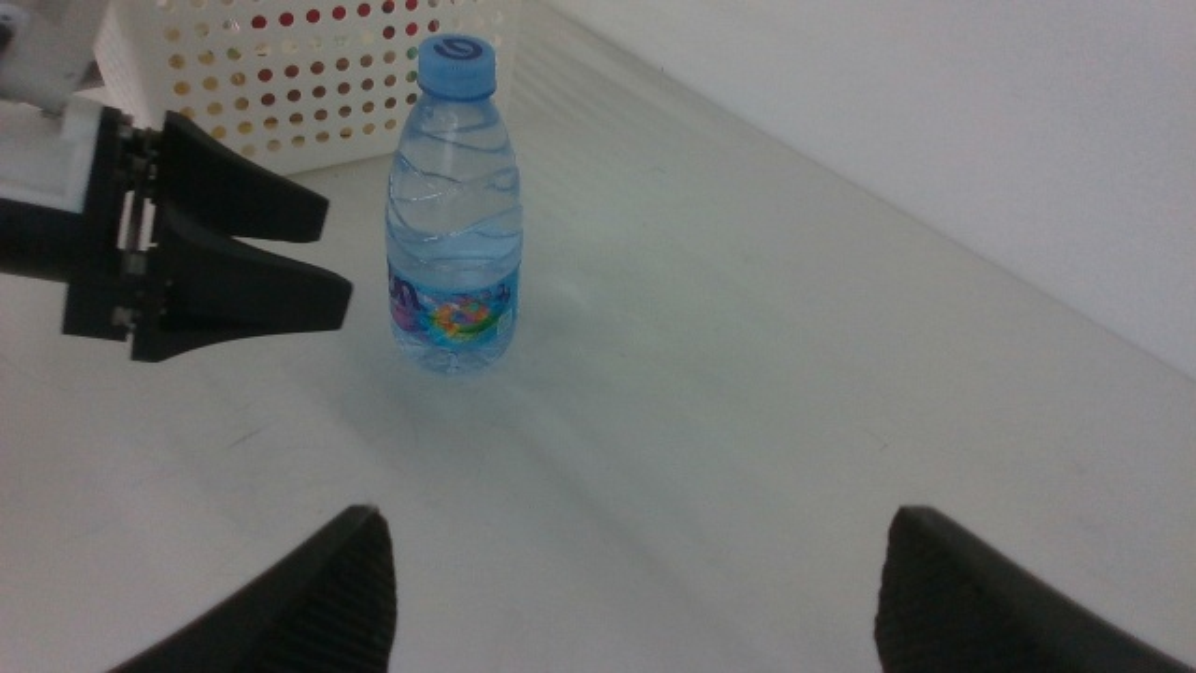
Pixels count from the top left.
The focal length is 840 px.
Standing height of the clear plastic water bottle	171 mm.
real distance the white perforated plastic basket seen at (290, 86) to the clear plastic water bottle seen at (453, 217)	205 mm.
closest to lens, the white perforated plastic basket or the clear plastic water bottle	The clear plastic water bottle.
